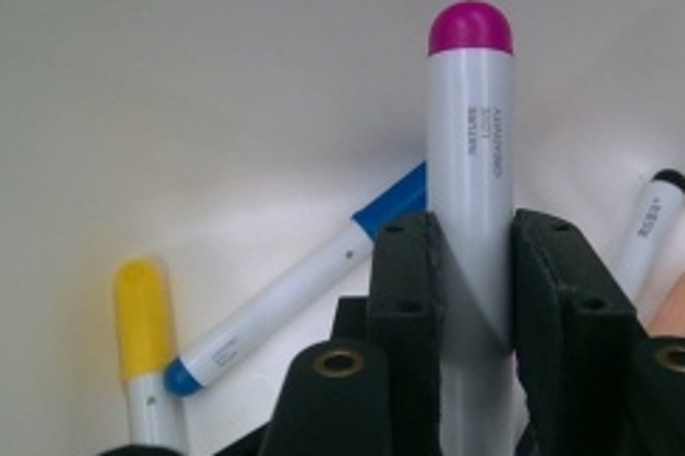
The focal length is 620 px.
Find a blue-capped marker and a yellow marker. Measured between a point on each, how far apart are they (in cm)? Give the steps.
Blue-capped marker: at (263, 313), depth ≈ 23.1 cm
Yellow marker: at (139, 285), depth ≈ 22.7 cm
Gap in the image plane ≈ 4.7 cm
Depth gap = 23.1 - 22.7 = 0.4 cm
Straight-line distance = √(gap in the image plane² + depth gap²) = √(4.7² + 0.4²) = 4.7 cm
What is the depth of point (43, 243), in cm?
20.0
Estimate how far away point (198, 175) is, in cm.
22.8
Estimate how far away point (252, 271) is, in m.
0.242
